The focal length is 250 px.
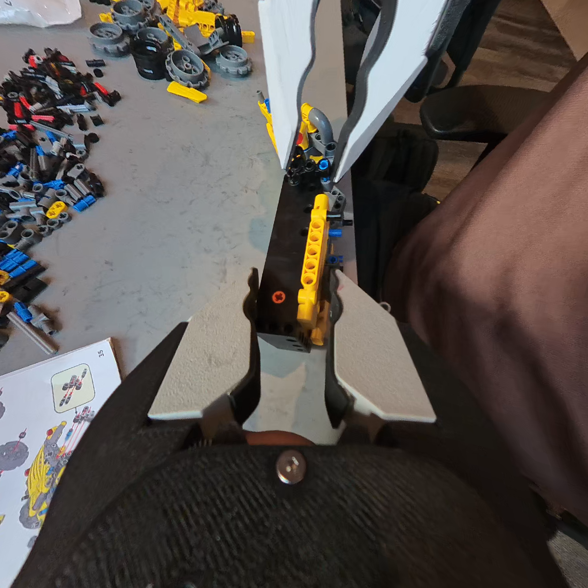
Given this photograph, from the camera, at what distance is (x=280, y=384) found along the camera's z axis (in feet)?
0.552

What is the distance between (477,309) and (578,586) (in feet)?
4.118

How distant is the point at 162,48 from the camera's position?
0.259 meters

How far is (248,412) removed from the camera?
7.6cm

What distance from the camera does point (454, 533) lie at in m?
0.042

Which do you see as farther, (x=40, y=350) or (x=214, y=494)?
(x=40, y=350)

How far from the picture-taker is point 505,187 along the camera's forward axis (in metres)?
0.195

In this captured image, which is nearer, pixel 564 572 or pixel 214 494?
pixel 214 494

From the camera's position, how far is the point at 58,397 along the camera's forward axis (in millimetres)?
146

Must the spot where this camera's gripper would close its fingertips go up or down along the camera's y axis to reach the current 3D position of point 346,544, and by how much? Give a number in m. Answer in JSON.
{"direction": "down", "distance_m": 0.056}

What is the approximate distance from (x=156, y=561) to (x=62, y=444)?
0.498 ft

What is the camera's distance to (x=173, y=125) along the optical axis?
24.0 centimetres

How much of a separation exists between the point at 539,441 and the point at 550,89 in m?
2.755

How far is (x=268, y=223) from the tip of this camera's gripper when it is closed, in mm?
82

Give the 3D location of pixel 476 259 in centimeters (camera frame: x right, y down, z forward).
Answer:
(14.7, -2.8, 19.9)

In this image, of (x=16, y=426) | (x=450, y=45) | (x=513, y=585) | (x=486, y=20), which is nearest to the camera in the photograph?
(x=513, y=585)

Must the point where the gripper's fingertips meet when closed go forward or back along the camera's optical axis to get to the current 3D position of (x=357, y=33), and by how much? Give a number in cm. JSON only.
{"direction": "forward", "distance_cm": 59.6}

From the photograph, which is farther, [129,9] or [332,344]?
[129,9]

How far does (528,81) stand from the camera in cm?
174.7

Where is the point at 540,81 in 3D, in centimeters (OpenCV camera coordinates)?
(176.4, -151.6, 176.4)

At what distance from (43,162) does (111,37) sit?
0.570 ft

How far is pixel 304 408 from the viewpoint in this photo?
0.542 ft

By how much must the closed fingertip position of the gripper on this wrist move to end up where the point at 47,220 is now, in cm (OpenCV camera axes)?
(-18.1, -3.9, 3.0)

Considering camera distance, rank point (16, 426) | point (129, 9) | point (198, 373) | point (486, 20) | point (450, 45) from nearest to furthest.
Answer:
point (198, 373) → point (16, 426) → point (129, 9) → point (486, 20) → point (450, 45)

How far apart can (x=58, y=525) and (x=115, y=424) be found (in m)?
0.018

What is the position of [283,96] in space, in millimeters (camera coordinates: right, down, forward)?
(-5, -93, 116)

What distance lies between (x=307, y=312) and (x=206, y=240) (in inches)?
4.93
